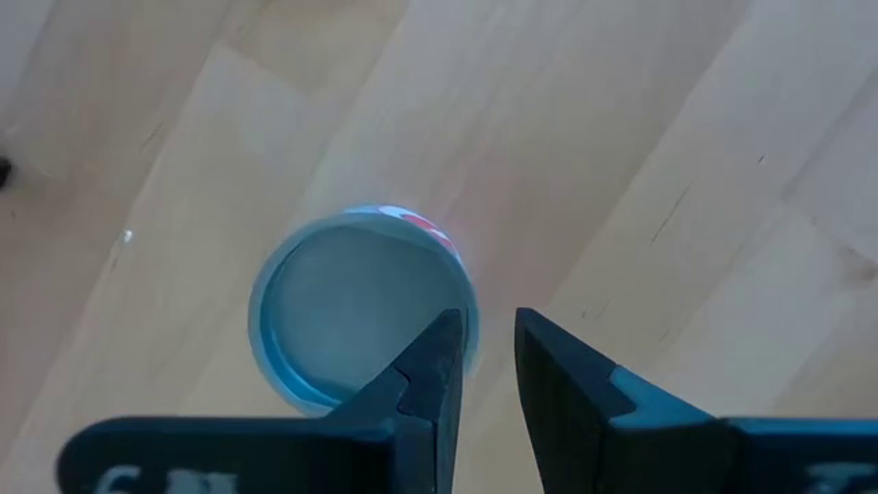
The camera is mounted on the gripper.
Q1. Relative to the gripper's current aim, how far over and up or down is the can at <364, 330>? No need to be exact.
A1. 0.03 m to the left / 0.01 m down.

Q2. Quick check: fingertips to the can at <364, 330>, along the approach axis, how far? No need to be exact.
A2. Around 0.02 m.

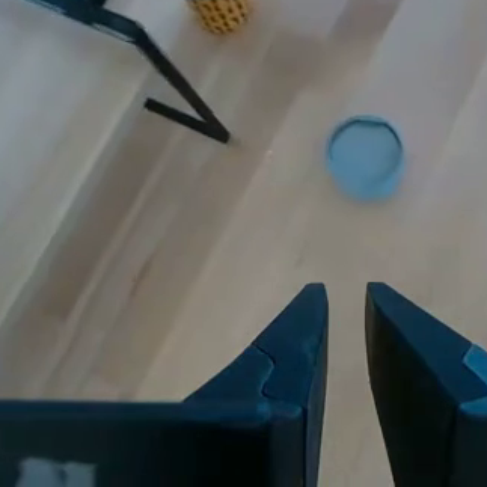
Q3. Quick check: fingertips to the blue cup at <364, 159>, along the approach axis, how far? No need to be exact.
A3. Around 0.30 m.

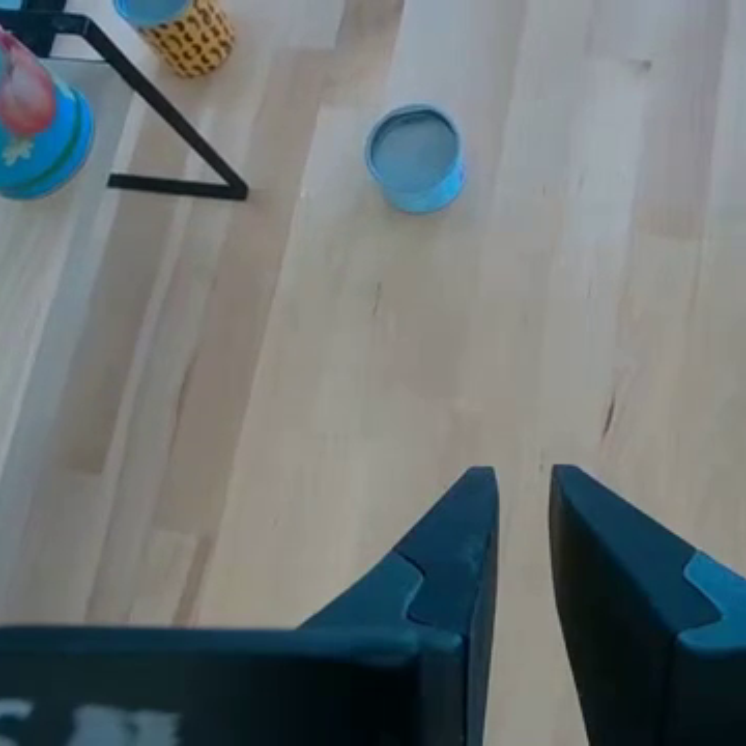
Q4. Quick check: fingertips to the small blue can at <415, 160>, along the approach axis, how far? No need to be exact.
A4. Around 0.38 m.

